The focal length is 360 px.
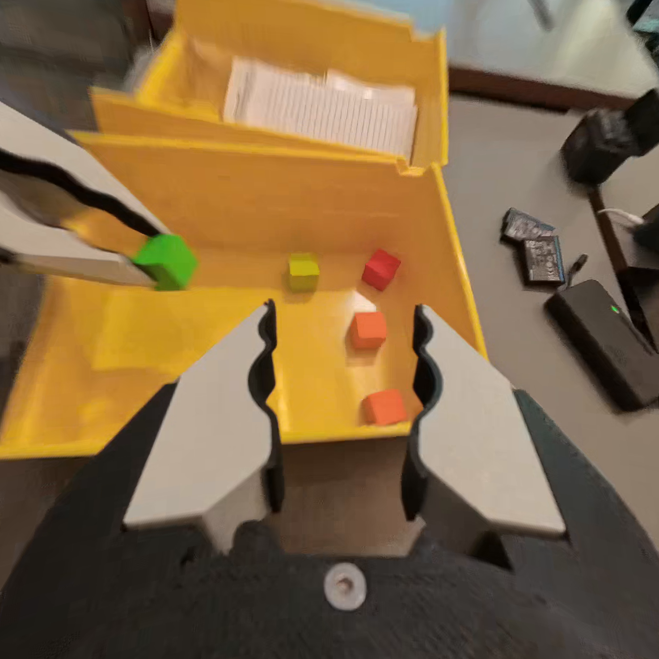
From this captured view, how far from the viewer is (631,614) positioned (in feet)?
0.156

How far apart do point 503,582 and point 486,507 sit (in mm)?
14

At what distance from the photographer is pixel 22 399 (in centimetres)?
23.3

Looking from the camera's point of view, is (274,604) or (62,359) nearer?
(274,604)

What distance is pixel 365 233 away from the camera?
0.352 metres

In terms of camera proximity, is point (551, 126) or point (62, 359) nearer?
point (62, 359)

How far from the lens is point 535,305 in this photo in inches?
14.58

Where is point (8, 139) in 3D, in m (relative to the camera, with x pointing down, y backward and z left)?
(-0.092, -0.186, 0.155)

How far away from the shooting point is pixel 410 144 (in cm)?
39.9

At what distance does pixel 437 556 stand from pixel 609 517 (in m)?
0.032

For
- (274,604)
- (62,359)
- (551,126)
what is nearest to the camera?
(274,604)

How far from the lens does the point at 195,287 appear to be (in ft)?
1.098

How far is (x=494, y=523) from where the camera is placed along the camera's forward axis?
2.34 inches

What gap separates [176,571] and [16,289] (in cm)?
135.4

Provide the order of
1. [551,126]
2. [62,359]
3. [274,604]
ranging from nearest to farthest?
1. [274,604]
2. [62,359]
3. [551,126]

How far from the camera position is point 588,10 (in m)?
0.630

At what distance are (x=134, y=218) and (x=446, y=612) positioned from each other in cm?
24.4

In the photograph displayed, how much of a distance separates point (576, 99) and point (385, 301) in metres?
0.482

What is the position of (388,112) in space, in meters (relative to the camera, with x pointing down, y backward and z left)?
(-0.242, -0.403, -0.068)

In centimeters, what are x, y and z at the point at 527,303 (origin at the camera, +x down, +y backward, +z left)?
(-2.7, -37.0, -21.1)

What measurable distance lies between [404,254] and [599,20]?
2.207 feet

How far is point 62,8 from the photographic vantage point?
5.442 feet
